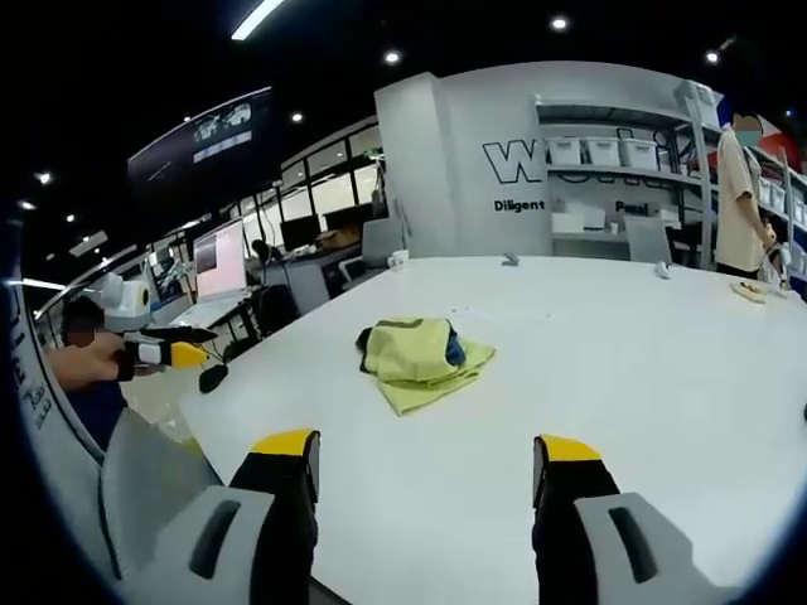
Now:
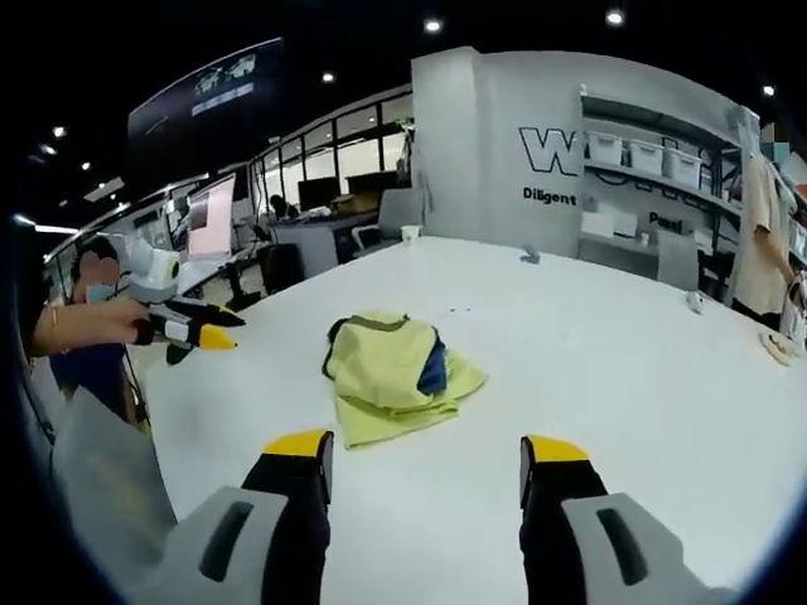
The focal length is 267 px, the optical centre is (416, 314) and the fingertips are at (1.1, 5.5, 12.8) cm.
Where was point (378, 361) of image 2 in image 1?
[411, 347]
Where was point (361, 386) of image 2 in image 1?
[401, 368]
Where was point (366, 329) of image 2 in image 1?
[394, 328]
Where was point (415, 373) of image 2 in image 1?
[442, 350]
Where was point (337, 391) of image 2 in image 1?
[379, 379]
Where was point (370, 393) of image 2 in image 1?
[410, 372]
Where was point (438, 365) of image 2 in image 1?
[455, 345]
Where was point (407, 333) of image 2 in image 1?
[428, 325]
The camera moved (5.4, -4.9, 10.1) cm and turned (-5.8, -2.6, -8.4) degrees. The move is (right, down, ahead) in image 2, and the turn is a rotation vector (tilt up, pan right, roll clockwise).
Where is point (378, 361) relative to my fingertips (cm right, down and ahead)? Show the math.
In image 1: (411, 347)
Lens distortion: small
Without the rotation = (411, 347) rotated by (5.8, 2.6, 8.4) degrees = (420, 320)
Disparity in x = 420 - 378 = 42 px
Pixels from centre = 420 - 416 = 4 px
Depth = (focal length × move right - pixels from centre × move ahead) / disparity = (267 × 5.4 - 4 × 10.1) / 42 = (1441.8 - 40.4) / 42 = 1401.4 / 42 = 33.4 cm
Right of the camera = (x - centre x) × depth / focal length = (378 - 416) × 33.4 / 267 = -4.8 cm
Down from the camera = (y - centre y) × depth / focal length = (361 - 314) × 33.4 / 267 = 5.9 cm
From the fingertips = (right, down, depth) - fingertips = (-4.8, 5.9, 33.4) - (1.1, 5.5, 12.8) = (-5.9, 0.4, 20.6) cm
Is that point where the fingertips would close? no
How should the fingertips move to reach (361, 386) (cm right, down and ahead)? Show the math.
In image 1: (401, 368)
Lens distortion: small
Without the rotation = (401, 368) rotated by (5.8, 2.6, 8.4) degrees = (408, 339)
Disparity in x = 408 - 361 = 47 px
Pixels from centre = 408 - 416 = -8 px
Depth = (focal length × move right - pixels from centre × move ahead) / disparity = (267 × 5.4 - (-8) × 10.1) / 47 = (1441.8 - (-80.8)) / 47 = 1522.6 / 47 = 32.4 cm
Right of the camera ≈ -7.0 cm
Down from the camera ≈ 9.0 cm
From the fingertips = (right, down, depth) - fingertips = (-7.0, 9.0, 32.4) - (1.1, 5.5, 12.8) = (-8.1, 3.5, 19.6) cm
Is that point where the fingertips would close? no
